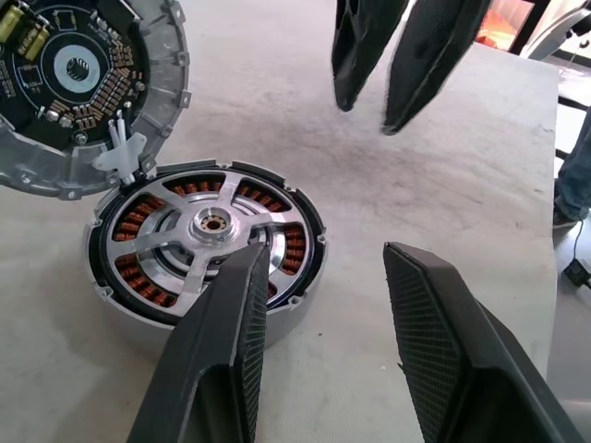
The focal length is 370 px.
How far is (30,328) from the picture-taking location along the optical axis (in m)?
0.14

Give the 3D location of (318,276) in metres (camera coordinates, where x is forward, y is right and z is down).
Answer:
(0.144, 0.009, 0.020)

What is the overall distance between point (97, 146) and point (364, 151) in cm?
18.5

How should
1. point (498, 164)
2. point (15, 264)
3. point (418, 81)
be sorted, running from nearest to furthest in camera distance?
point (418, 81)
point (15, 264)
point (498, 164)

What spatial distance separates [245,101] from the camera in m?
0.28

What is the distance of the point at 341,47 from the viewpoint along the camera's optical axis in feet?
0.42

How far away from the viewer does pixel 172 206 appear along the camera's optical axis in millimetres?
146

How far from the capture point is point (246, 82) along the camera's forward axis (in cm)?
30.6

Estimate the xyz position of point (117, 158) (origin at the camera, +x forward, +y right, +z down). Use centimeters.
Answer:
(13.5, -6.6, -2.6)

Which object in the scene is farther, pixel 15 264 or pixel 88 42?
pixel 15 264

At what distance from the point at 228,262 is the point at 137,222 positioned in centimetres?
6.4

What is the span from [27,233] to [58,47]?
99 millimetres

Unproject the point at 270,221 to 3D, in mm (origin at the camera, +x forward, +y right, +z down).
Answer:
(152, -10, -2)

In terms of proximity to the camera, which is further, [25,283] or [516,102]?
[516,102]

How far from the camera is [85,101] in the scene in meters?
0.12

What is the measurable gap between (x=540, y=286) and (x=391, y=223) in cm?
9.1

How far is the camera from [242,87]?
300mm

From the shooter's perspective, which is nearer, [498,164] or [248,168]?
[248,168]

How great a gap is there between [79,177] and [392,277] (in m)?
0.11

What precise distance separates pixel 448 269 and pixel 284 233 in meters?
0.09

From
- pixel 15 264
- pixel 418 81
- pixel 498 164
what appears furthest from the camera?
pixel 498 164

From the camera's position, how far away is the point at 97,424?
11.8 centimetres

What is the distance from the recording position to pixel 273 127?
0.27 m
